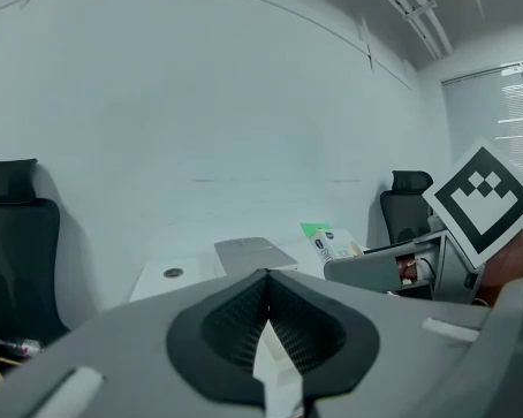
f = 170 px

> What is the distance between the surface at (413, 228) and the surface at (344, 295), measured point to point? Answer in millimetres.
1395 mm
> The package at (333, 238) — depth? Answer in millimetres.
194 mm
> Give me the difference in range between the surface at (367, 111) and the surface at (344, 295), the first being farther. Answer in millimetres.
967 mm
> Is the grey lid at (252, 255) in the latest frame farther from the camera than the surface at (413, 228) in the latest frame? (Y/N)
N
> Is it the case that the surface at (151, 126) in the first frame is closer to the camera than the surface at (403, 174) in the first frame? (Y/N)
Y
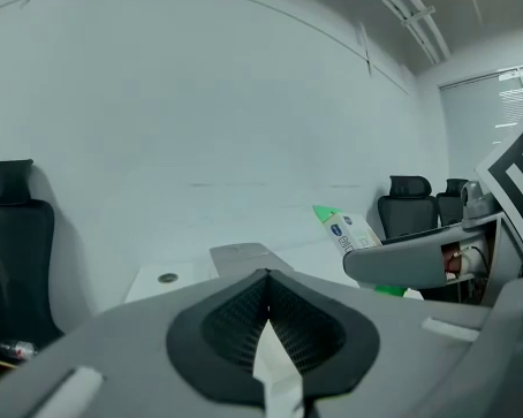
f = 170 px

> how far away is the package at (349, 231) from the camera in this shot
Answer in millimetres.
145 mm
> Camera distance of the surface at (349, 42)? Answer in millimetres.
972 mm
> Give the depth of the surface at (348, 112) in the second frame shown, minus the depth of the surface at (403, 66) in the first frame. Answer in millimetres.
-402 mm
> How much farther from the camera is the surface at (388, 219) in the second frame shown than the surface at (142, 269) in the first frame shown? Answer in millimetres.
427 mm
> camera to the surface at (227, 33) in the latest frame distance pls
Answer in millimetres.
605 mm
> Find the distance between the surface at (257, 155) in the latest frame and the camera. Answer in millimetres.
749 mm
